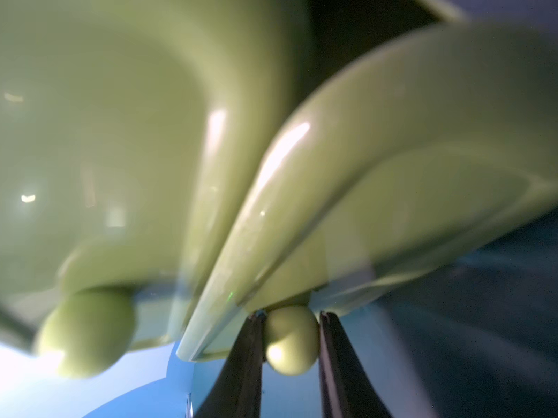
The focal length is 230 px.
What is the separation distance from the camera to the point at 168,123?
0.134 feet

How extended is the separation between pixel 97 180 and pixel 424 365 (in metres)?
0.106

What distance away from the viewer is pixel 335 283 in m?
0.088

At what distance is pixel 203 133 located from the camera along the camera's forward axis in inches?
1.68

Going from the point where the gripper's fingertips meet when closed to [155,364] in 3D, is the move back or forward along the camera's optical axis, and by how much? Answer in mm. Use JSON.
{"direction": "forward", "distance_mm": 527}

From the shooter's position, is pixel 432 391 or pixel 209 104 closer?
pixel 209 104

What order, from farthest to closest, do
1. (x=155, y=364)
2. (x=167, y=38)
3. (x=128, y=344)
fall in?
(x=155, y=364)
(x=128, y=344)
(x=167, y=38)

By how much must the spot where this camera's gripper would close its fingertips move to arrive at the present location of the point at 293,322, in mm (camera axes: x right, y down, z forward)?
(1, -9, -5)

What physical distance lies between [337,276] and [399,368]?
0.041 meters

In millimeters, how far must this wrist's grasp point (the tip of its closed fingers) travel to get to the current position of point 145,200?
77

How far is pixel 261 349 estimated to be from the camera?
8.4 cm

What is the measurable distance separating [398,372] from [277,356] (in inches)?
1.80

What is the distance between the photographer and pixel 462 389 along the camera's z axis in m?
0.069

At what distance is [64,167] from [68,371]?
51 mm

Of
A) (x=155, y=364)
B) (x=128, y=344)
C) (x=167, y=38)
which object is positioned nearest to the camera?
(x=167, y=38)

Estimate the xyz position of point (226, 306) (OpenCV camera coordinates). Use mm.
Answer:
(-18, 31, 80)

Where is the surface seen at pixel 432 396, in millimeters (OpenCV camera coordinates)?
(50, 56, 77)

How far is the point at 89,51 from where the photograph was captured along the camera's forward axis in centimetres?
3.6

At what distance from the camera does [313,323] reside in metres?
0.092

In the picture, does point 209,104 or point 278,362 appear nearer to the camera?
point 209,104

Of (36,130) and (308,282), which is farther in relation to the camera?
(308,282)

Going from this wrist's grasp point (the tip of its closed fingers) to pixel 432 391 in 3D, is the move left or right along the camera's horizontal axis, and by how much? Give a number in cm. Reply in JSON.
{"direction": "right", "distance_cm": 4.5}

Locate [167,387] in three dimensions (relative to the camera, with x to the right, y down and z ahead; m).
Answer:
(-0.297, 0.442, 0.632)

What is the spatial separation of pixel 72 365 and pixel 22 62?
6.4 cm

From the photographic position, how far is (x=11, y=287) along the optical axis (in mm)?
60

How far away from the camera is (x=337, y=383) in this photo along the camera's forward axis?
0.210 feet

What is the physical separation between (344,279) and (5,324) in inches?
4.06
